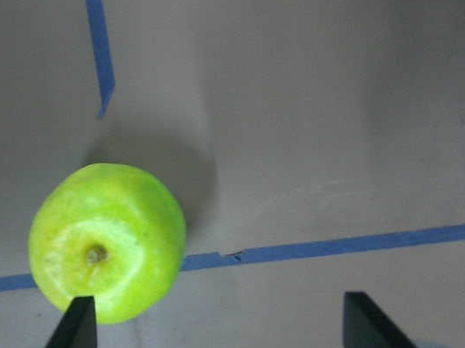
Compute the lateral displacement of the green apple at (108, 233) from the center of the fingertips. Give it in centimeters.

left by 5.0 cm

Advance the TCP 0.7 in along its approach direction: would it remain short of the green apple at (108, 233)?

yes

